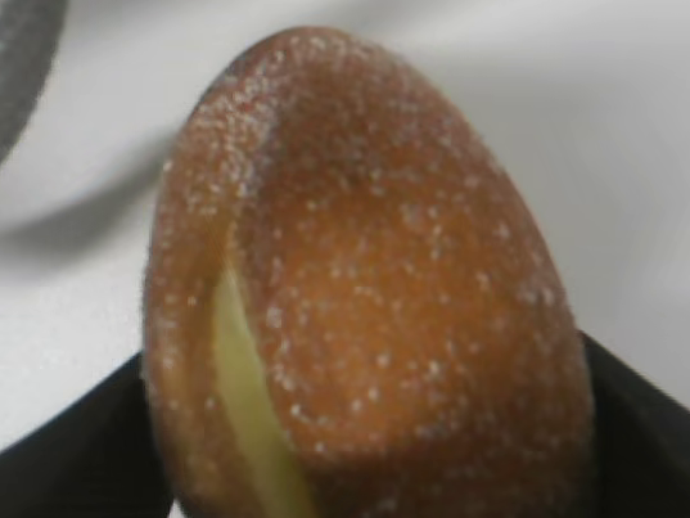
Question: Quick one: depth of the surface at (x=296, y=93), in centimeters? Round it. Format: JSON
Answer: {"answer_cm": 9}

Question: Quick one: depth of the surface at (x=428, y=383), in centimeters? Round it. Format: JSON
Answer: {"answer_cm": 7}

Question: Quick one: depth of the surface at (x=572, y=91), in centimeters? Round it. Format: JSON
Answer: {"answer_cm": 15}

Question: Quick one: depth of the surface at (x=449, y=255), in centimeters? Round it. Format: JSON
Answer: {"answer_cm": 8}

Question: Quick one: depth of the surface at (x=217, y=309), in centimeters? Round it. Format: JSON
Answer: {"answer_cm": 8}

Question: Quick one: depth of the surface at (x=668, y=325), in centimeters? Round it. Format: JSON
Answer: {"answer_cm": 15}

